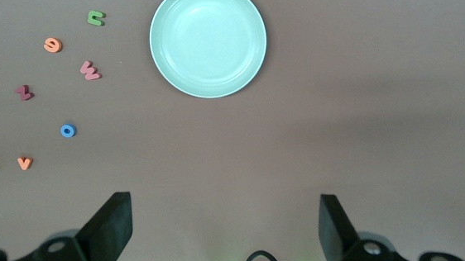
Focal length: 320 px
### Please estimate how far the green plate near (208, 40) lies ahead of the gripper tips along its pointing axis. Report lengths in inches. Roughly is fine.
about 16 in

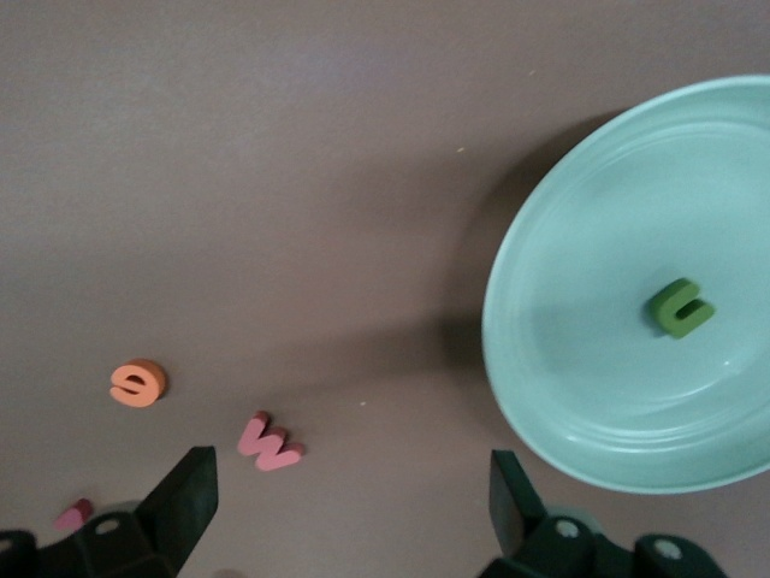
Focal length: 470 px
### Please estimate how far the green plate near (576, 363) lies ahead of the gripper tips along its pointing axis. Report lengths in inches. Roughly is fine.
about 3 in

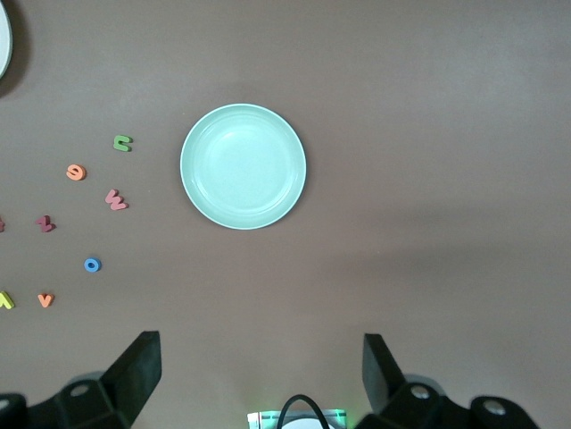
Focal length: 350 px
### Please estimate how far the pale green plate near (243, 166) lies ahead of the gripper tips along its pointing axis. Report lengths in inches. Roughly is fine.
about 16 in

